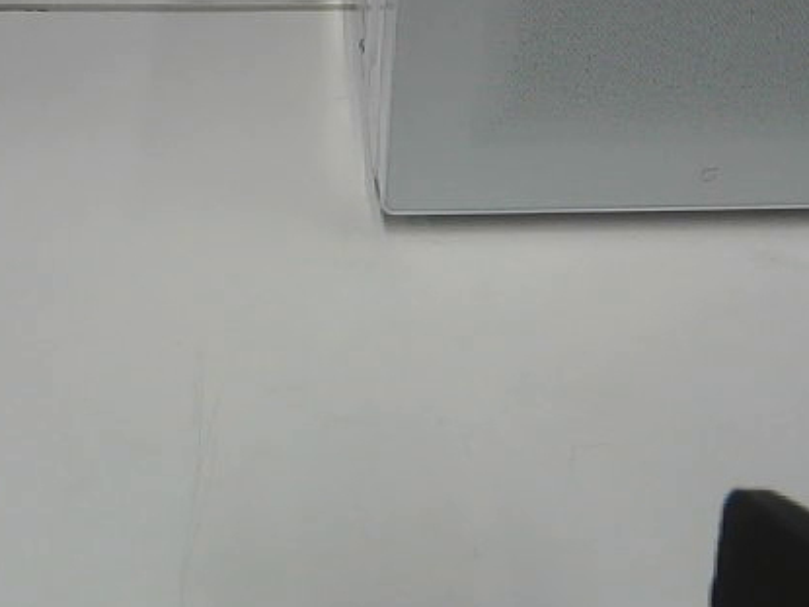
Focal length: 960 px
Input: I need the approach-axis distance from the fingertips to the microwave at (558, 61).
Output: 14.7 in
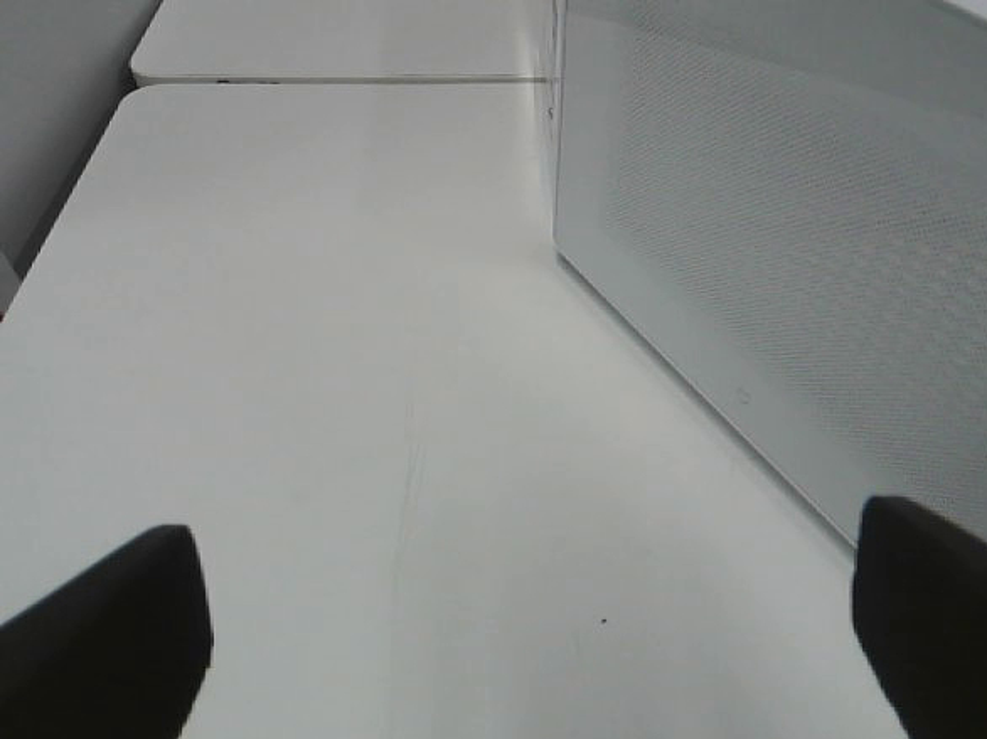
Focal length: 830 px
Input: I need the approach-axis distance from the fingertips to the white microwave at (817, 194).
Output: 9.0 in
